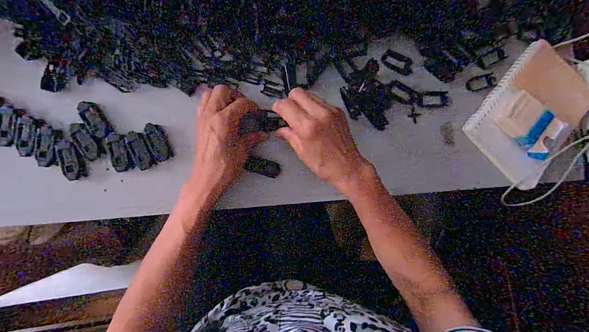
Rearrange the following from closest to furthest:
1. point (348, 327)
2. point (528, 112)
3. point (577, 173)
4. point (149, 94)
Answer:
point (348, 327), point (149, 94), point (528, 112), point (577, 173)

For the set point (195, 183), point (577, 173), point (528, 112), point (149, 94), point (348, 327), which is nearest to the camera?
point (348, 327)

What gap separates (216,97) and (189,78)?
6.9 centimetres

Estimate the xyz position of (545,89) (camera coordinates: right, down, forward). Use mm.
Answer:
(425, -130, 453)

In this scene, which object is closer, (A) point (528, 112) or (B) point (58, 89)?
(B) point (58, 89)

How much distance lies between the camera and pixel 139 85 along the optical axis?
1.154 feet

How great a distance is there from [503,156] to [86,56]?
60.5cm

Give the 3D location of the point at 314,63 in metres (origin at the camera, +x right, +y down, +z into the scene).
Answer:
(0.029, -0.144, 0.375)

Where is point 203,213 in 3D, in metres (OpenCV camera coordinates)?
(-0.107, 0.056, 0.315)

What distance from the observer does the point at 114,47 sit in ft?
1.108

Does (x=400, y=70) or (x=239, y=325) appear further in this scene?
(x=400, y=70)

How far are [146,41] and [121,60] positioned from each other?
4.0 centimetres

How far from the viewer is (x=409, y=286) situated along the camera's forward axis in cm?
35.1

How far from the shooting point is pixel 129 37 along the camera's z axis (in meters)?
0.337

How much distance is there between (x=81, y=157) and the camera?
335mm

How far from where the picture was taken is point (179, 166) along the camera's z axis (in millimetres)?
359

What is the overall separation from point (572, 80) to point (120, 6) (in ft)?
2.249

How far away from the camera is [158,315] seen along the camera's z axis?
29.2 cm

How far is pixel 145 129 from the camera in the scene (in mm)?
346

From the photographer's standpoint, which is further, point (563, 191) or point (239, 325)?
point (563, 191)

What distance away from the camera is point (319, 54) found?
372mm

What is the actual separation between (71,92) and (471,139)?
22.38 inches

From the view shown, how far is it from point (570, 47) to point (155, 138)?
2.194 ft
